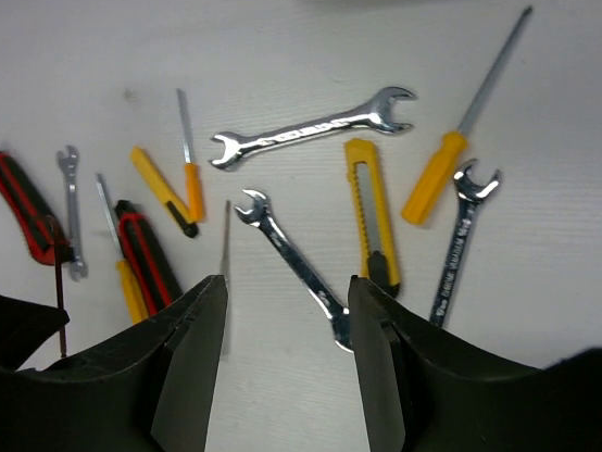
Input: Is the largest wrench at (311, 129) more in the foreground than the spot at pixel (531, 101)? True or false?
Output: False.
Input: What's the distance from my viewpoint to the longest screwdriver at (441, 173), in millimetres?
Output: 295
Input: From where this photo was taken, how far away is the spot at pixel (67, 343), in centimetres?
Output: 42.4
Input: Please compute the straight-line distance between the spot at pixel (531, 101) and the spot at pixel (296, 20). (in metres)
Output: 0.186
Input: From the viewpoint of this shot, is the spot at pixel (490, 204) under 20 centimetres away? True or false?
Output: False.
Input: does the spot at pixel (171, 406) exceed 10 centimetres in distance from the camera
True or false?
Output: False.
